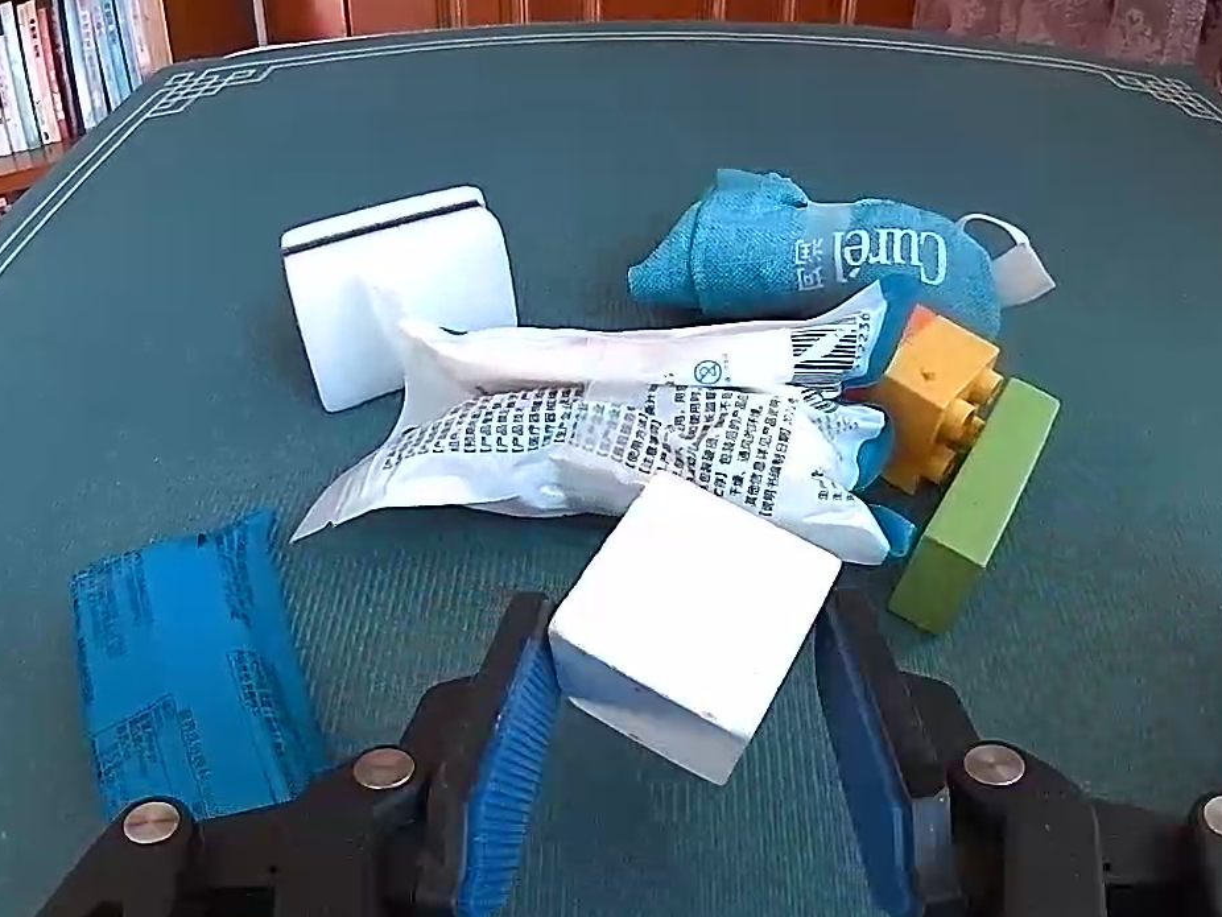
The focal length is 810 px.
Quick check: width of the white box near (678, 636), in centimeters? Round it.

3 centimeters

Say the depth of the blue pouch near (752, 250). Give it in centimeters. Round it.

22 centimeters

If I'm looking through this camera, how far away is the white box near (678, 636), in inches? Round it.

4 inches

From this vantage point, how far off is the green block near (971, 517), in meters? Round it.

0.16 meters

